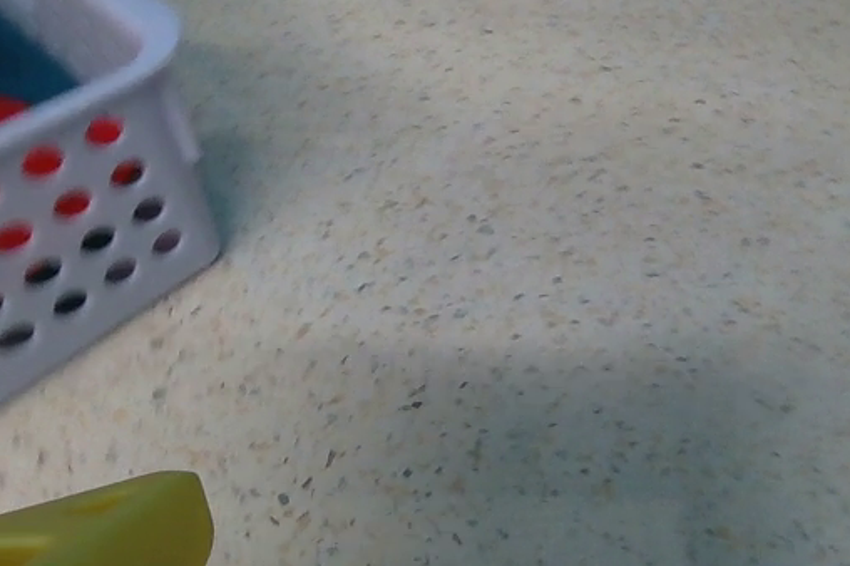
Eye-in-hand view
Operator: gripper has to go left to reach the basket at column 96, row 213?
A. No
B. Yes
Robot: B
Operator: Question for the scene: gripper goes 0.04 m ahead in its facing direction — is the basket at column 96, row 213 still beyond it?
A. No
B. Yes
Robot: B
